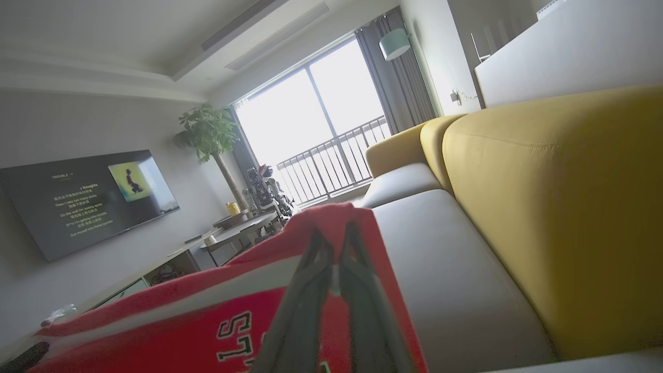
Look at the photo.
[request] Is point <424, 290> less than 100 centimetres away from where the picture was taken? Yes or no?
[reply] Yes
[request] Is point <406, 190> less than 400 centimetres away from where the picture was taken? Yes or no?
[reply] Yes
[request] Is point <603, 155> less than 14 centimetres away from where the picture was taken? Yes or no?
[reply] No
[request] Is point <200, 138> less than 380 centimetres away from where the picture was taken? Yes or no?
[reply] Yes
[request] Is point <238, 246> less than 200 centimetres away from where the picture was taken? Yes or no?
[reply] No
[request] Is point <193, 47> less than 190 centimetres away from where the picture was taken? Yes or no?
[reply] No
